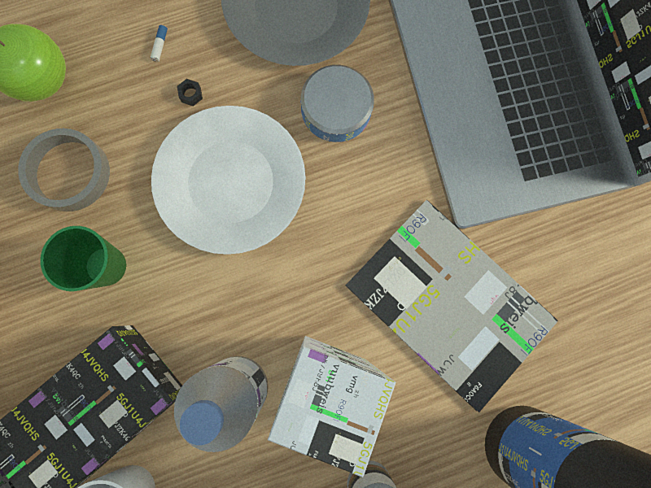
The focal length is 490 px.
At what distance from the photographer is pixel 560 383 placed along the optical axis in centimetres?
55.8

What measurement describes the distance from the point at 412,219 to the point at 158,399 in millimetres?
335

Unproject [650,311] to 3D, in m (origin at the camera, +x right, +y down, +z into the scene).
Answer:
(0.380, 0.080, 0.573)

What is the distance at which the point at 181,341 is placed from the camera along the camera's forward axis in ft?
1.806

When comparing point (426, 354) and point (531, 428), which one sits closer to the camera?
point (531, 428)

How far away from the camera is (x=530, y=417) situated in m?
0.497

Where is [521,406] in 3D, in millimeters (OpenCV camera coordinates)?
(219, 182, 549)

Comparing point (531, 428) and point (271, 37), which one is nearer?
point (531, 428)

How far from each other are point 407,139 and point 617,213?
26.8cm

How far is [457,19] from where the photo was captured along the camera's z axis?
60.7 cm

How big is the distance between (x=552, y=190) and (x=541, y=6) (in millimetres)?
236

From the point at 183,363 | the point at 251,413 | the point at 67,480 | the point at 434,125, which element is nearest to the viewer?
the point at 251,413

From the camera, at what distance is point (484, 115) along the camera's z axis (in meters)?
0.590

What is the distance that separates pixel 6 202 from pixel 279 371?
0.371 metres

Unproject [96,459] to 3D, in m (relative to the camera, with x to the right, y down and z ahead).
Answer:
(-0.221, 0.207, 0.472)

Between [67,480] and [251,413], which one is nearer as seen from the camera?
[251,413]

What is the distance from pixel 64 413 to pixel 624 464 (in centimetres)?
48.3

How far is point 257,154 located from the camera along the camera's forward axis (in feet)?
1.907

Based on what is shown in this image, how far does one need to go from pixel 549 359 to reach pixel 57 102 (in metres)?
0.652

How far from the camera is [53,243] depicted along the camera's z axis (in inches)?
19.33

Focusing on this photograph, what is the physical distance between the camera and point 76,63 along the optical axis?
23.42 inches

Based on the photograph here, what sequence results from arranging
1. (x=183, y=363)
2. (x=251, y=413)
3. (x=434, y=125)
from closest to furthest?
(x=251, y=413), (x=183, y=363), (x=434, y=125)

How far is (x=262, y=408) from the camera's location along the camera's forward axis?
54.3 centimetres
